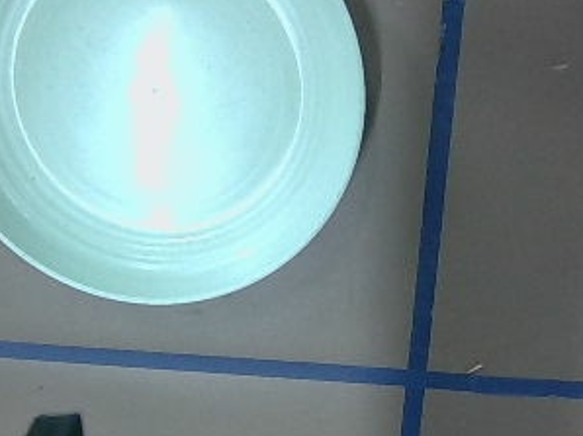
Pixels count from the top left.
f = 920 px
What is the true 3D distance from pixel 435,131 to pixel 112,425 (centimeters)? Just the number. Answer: 23.3
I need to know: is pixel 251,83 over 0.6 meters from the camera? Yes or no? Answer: No
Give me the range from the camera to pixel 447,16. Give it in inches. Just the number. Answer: 16.4
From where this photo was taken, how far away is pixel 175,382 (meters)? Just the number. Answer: 0.485
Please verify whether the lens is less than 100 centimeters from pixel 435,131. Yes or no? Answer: Yes
